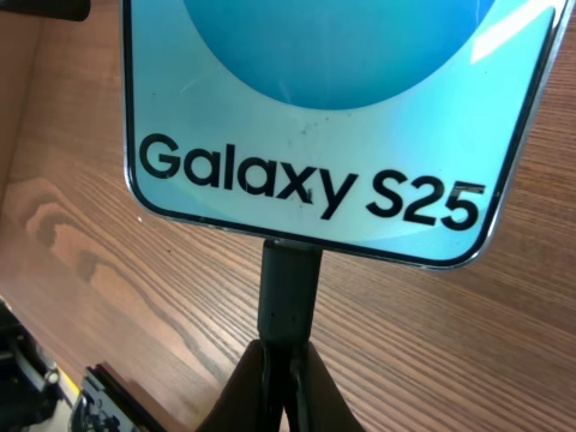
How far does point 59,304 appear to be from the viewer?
0.557 meters

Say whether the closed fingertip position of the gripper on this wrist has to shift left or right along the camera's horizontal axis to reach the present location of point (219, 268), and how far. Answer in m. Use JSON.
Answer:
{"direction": "left", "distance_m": 0.068}

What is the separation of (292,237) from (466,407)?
264 millimetres

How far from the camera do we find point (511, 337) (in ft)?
0.833

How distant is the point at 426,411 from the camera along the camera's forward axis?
0.913ft

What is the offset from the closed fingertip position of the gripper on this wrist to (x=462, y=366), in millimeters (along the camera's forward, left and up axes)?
(173, -122, -69)

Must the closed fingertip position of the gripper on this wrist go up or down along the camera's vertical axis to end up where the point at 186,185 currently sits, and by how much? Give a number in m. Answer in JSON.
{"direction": "up", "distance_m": 0.040}

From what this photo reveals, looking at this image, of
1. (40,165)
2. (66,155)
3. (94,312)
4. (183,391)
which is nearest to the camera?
(183,391)

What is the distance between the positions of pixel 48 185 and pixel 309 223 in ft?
2.164

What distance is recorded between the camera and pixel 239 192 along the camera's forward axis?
0.065m

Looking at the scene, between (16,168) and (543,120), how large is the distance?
2.519 feet

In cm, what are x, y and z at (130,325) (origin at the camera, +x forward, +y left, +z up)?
(46.6, 19.1, -13.3)

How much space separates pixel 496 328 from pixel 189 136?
0.264m

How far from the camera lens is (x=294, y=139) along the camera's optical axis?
61 millimetres

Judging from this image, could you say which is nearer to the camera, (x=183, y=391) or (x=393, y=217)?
(x=393, y=217)

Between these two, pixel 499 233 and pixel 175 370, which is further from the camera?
pixel 175 370

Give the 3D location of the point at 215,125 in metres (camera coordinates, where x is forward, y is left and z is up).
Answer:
(0.062, 0.012, 0.015)

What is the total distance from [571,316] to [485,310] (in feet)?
0.155

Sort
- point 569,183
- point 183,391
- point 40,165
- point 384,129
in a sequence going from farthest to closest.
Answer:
point 40,165 > point 183,391 > point 569,183 > point 384,129

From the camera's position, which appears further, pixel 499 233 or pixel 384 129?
pixel 499 233

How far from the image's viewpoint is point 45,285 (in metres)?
0.586

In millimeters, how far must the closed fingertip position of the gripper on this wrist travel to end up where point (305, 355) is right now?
16

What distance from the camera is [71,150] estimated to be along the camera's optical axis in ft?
1.881

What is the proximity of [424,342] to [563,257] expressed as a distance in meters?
0.106

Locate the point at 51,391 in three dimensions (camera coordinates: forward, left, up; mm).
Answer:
(1967, 1220, -905)

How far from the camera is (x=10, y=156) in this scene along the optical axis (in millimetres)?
681

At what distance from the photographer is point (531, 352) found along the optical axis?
0.248m
